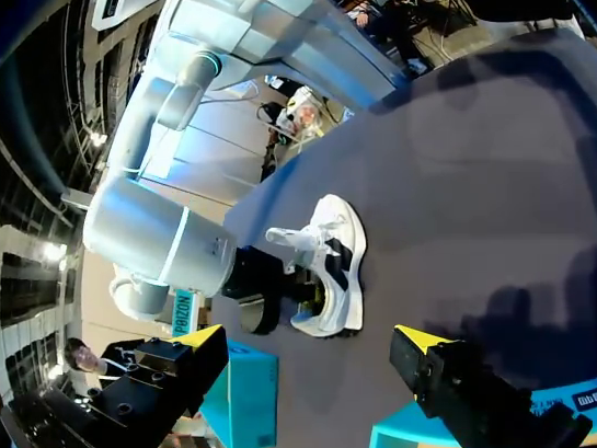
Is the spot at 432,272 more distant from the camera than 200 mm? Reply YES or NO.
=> YES
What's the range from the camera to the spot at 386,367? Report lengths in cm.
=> approx. 31.4 cm
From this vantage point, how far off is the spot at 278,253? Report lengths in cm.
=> approx. 69.0 cm
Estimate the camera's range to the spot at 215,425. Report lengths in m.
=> approx. 0.498 m
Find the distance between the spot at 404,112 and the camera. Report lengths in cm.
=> approx. 44.0 cm
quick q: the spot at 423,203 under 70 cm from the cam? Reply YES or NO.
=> YES
